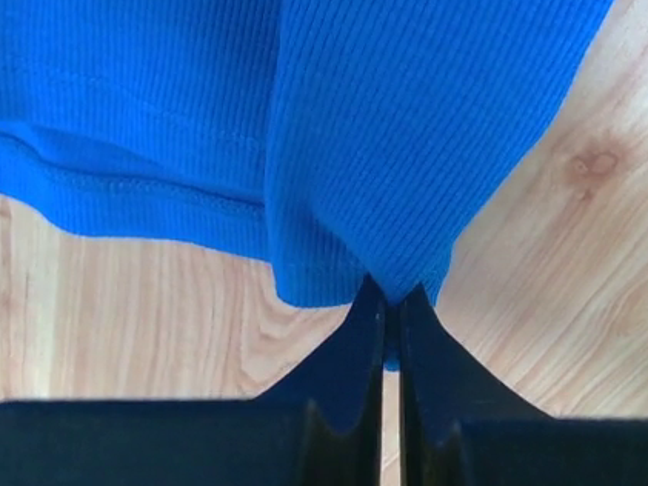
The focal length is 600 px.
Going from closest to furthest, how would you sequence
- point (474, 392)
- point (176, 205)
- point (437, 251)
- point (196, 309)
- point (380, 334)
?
point (474, 392) < point (380, 334) < point (437, 251) < point (176, 205) < point (196, 309)

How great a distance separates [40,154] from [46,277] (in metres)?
0.052

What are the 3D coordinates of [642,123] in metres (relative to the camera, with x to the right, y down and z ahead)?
(0.068, -0.025, 0.119)

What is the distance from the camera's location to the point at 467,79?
113 millimetres

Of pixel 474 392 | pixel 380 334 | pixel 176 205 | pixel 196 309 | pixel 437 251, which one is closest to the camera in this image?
pixel 474 392

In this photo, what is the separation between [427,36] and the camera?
0.110m

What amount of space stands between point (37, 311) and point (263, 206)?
0.096 m

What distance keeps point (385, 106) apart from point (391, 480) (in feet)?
0.231

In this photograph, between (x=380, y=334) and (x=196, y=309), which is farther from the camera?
(x=196, y=309)

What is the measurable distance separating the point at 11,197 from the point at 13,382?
0.307 ft

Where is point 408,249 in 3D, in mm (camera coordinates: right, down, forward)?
(18, 1, 129)

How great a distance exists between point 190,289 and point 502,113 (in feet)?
0.347

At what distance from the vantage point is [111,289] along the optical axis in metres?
0.188

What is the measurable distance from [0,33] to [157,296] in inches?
3.24

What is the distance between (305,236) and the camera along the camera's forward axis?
14.1cm

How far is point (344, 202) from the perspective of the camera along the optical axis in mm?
131

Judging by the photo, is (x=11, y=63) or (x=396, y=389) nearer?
(x=396, y=389)

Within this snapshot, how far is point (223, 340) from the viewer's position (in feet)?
0.627

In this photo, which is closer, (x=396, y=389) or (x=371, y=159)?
(x=396, y=389)

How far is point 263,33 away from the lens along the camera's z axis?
12.5 cm

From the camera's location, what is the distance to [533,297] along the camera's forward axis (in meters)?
0.154

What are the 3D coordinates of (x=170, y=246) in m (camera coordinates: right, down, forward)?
(-0.042, 0.001, 0.172)

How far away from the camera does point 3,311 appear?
205mm
